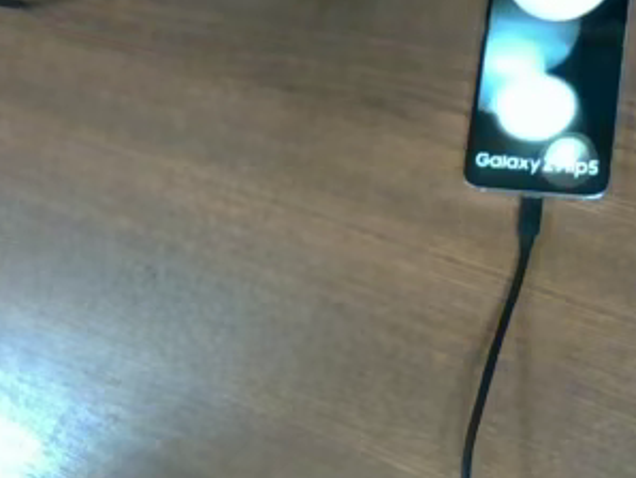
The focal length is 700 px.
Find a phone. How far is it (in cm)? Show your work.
Location: (549, 73)
Opposite edges: (486, 33), (622, 48)
Apparent size = √((622 - 486)² + (48 - 33)²) = 137 px
True size ≈ 6.8 cm
Distance from the camera = focal length × true size / apparent size = 700 × 6.8 / 137 = 34.7 cm
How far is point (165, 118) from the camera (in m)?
0.40
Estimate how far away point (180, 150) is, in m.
0.39
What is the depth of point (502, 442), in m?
0.33
